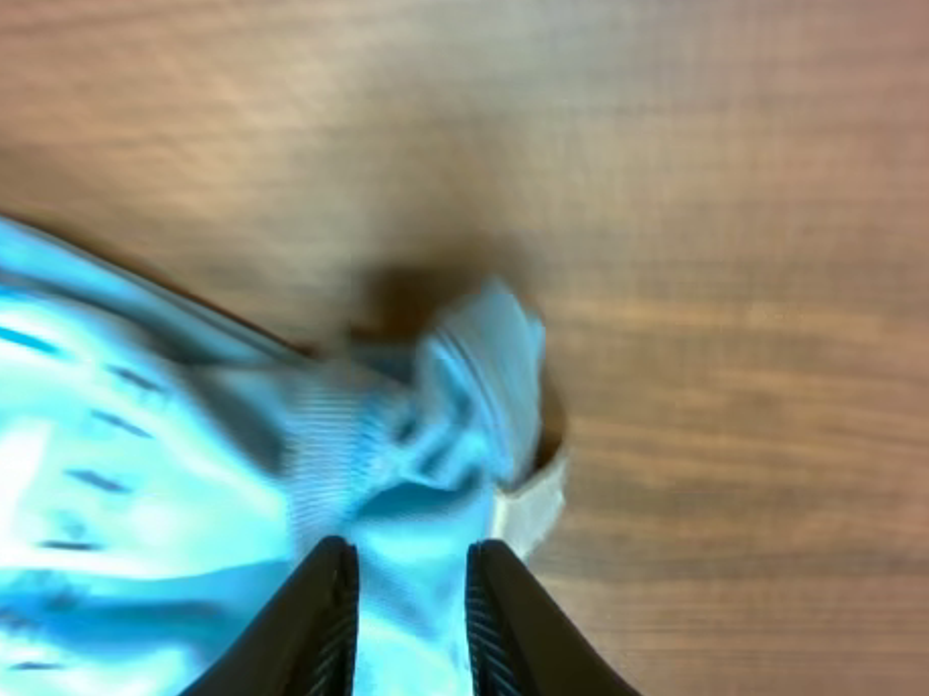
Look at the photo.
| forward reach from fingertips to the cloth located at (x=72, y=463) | 10 cm |
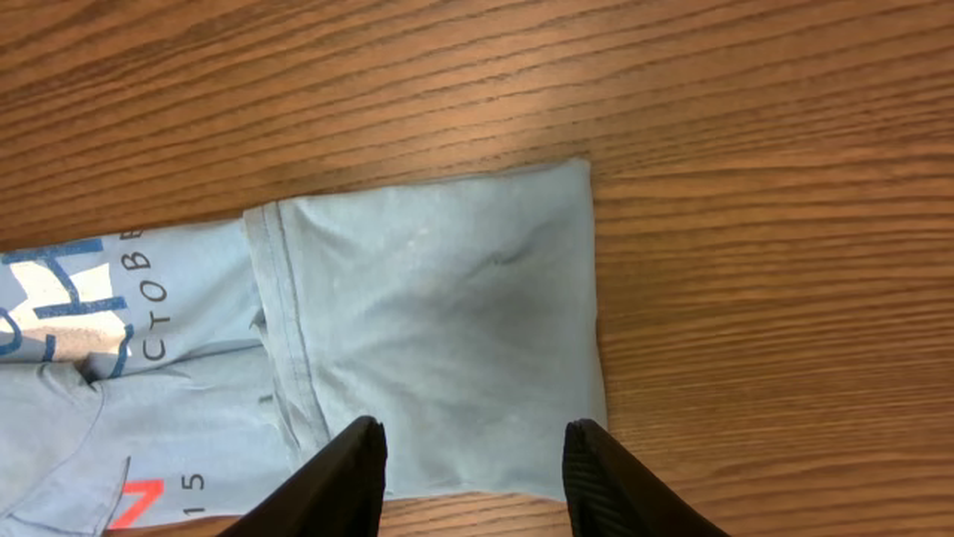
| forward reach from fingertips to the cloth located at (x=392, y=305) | 16 cm |
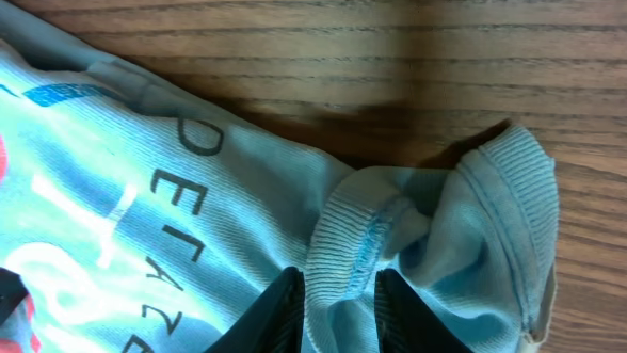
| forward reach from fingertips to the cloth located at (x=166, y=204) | 3 cm |
